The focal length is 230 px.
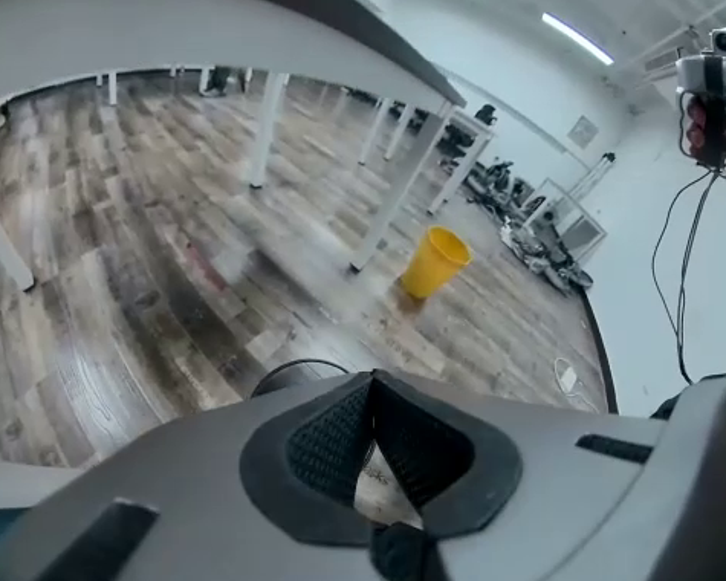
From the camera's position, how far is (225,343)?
64.4 cm

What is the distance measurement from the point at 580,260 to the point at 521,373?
2.882 metres

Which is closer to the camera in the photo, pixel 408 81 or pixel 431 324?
pixel 408 81

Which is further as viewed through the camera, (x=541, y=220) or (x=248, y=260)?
(x=541, y=220)

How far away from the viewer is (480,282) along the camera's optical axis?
144.4cm

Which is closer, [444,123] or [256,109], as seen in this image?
[444,123]

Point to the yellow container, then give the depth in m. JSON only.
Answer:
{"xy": [434, 262], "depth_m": 0.913}

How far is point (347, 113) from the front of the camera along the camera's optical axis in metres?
2.810

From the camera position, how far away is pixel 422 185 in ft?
6.868

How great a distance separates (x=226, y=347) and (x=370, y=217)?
1.048m

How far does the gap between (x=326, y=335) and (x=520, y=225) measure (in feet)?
10.770

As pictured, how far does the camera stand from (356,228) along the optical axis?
4.040ft

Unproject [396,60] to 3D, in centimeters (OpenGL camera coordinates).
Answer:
(3.7, 25.3, -18.2)

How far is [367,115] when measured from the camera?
10.775ft

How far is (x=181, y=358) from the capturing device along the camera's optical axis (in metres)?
0.563

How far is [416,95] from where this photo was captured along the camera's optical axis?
0.972 ft

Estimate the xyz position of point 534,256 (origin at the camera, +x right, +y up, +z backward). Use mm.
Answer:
(1718, 306, -1997)

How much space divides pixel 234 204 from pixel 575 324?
2882 millimetres
